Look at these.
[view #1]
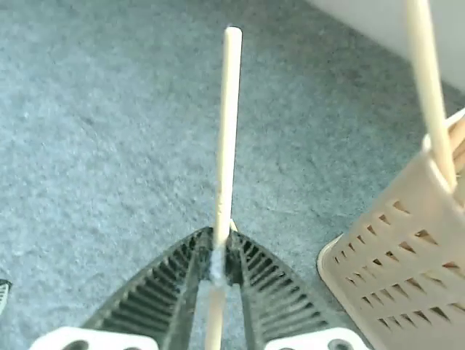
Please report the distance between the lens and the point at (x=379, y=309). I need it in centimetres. About 20.3 cm
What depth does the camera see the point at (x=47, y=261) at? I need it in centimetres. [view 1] About 24.6 cm
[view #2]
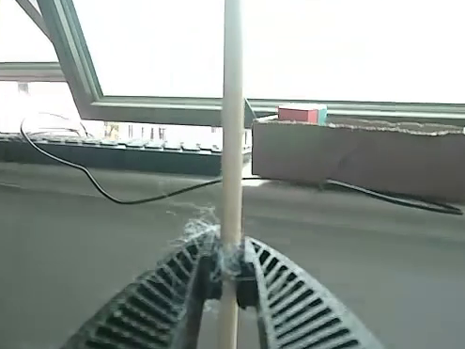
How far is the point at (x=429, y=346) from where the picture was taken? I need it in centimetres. About 36.1 cm
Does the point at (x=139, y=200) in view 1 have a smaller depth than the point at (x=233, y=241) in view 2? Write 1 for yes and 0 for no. 0
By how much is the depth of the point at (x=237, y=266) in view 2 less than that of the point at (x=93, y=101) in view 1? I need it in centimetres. 19.9 cm
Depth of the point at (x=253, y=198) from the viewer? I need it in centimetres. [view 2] About 36.8 cm
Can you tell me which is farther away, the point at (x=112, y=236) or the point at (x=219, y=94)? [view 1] The point at (x=219, y=94)
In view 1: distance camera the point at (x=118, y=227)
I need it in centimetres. About 26.2 cm
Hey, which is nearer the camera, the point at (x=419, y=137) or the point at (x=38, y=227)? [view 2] The point at (x=419, y=137)
